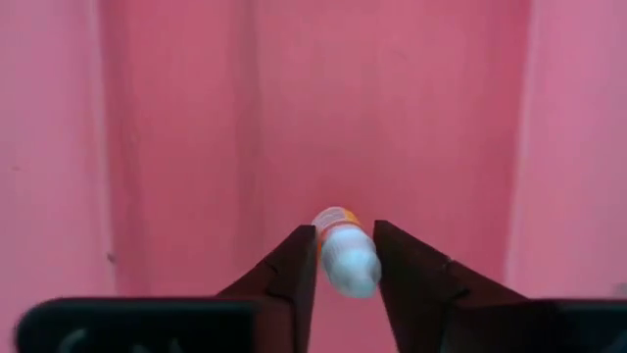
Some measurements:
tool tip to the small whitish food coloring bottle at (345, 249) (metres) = 0.020
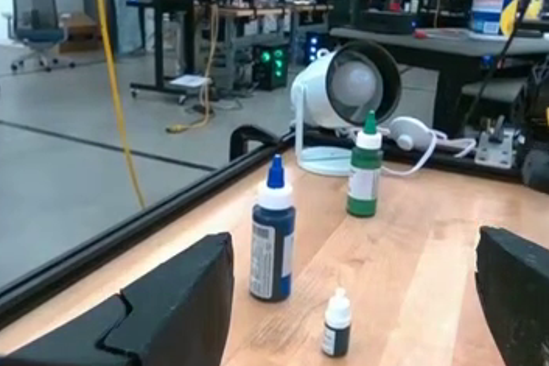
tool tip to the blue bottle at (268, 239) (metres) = 0.281
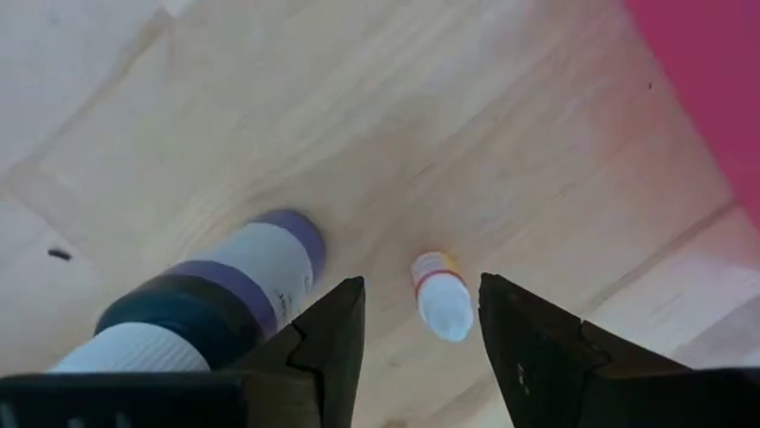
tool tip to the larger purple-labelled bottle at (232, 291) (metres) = 0.050
